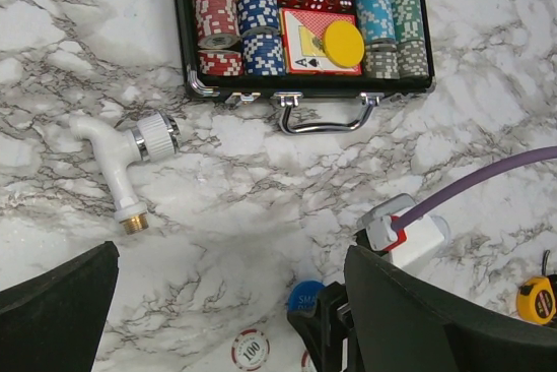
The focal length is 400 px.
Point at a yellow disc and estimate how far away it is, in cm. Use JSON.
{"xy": [342, 38], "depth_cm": 41.4}
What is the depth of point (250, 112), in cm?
40.6
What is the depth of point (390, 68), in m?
0.424
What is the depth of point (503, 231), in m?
0.555
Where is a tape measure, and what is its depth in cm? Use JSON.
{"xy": [543, 297], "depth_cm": 55.2}
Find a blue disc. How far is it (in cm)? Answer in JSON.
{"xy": [303, 294], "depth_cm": 41.5}
